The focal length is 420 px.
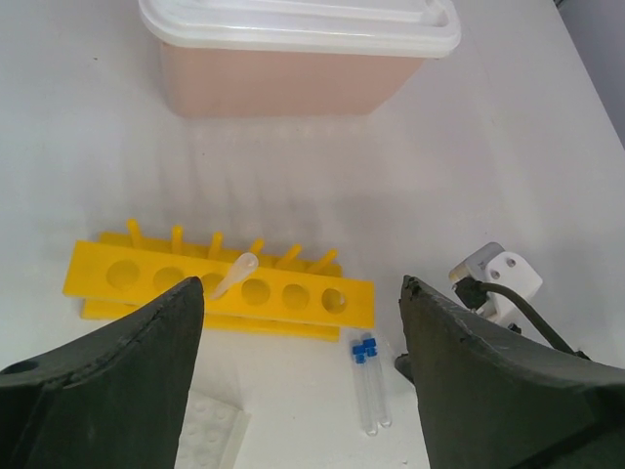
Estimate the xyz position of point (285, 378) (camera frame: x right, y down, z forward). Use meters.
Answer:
(-0.025, 0.135, 0.391)

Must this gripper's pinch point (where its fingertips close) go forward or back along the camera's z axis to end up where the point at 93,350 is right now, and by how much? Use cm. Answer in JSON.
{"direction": "back", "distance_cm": 6.6}

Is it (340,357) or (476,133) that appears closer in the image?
(340,357)

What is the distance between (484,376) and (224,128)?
427 mm

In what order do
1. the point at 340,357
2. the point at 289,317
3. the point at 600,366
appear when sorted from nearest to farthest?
the point at 600,366 → the point at 289,317 → the point at 340,357

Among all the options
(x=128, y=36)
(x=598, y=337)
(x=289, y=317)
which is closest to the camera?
(x=289, y=317)

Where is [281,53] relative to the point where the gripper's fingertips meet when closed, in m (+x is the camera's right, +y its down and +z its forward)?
(-0.022, -0.173, 0.209)

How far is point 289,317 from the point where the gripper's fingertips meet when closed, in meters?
0.176

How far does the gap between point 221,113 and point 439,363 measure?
1.319 feet

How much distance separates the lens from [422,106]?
564mm

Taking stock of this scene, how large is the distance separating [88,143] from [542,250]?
1.793 feet

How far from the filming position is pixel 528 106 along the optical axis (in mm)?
631

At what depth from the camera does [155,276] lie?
30.0cm

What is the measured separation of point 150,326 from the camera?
9.8cm

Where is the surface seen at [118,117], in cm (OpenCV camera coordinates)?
(-19.9, -12.0, 42.7)

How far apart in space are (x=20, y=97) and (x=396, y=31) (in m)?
0.364

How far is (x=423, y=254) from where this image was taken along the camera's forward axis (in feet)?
1.590

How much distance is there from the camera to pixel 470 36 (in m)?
0.645

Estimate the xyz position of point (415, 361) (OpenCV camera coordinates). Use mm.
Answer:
(31, 39, 128)

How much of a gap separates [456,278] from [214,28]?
25.8 centimetres

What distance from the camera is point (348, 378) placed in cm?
41.0

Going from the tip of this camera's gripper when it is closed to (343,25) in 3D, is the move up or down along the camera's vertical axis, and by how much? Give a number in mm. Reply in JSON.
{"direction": "up", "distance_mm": 195}

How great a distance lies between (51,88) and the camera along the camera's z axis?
41.5 centimetres

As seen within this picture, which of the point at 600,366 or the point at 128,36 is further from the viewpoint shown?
the point at 128,36

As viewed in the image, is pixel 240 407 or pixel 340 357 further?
pixel 340 357

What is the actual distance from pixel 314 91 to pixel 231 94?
87 millimetres

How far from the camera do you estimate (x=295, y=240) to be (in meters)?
0.441
